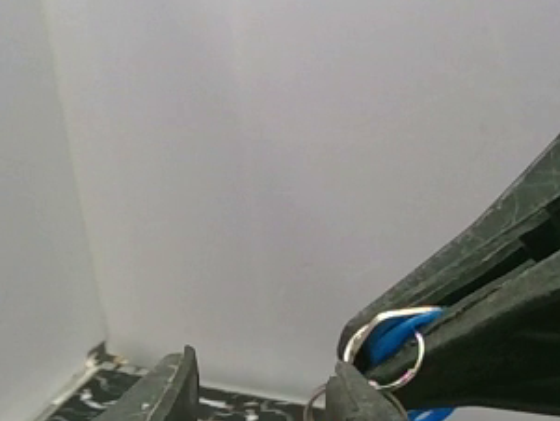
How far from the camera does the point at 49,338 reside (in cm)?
87.0

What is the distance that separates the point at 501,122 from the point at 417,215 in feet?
0.393

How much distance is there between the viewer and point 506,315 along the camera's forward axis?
147mm

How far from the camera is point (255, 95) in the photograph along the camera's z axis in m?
0.744

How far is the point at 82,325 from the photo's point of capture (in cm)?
92.9

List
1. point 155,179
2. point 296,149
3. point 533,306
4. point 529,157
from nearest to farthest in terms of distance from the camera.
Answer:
point 533,306 → point 529,157 → point 296,149 → point 155,179

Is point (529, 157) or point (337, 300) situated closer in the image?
point (529, 157)

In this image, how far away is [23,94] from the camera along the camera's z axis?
802 millimetres

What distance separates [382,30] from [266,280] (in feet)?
0.991

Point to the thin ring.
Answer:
[391, 362]

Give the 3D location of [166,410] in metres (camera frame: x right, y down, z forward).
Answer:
(-0.017, 0.031, 0.110)

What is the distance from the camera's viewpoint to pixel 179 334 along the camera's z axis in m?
0.910

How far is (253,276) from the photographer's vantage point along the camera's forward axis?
2.720 ft

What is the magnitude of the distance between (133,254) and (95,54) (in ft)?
0.785

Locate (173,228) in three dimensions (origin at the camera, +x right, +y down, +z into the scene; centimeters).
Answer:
(-12.4, 2.2, 85.3)

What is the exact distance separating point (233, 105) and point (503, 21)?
27.2cm

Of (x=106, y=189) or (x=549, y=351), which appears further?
(x=106, y=189)

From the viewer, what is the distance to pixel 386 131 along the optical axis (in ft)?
2.307
